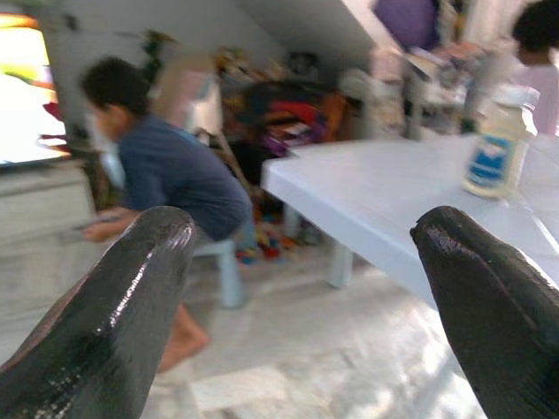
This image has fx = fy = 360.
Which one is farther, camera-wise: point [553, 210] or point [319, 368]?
point [319, 368]
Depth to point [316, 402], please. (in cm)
96.9
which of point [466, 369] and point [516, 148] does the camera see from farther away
point [516, 148]
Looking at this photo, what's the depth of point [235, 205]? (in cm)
119.5
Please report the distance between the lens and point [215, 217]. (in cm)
114.2
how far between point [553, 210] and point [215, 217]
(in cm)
89.4
